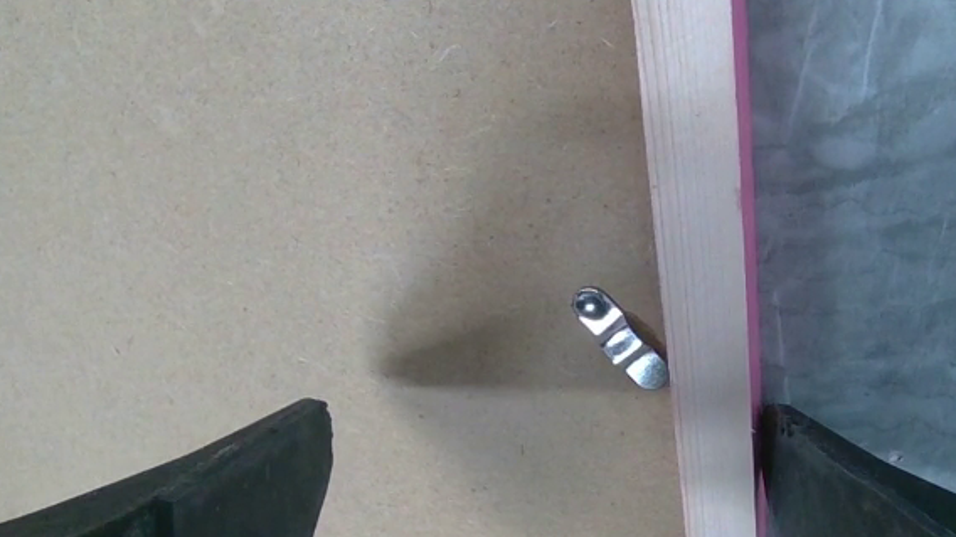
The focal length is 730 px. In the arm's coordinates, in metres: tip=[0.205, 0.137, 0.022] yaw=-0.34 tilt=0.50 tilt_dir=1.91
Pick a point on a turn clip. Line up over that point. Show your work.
Turn clip: pixel (618, 334)
Where the gripper would land: (569, 376)
Error right in the picture ≈ 0.011 m
Error up in the picture ≈ 0.013 m
Picture right, in the arm's axes = (cos(yaw), sin(yaw)) = (cos(-0.34), sin(-0.34)) = (0.943, -0.333)
Picture up, in the arm's axes = (-sin(yaw), cos(yaw)) = (0.333, 0.943)
Move = error right · picture right + error up · picture up = 0.011 · (0.943, -0.333) + 0.013 · (0.333, 0.943) = (0.015, 0.009) m
Goal = tip + move = (0.205, 0.137) + (0.015, 0.009) = (0.220, 0.146) m
Distance to move = √(0.015² + 0.009²) = 0.017 m
Lined up before the move (within 0.02 m)? 0.017 < 0.02, so yes
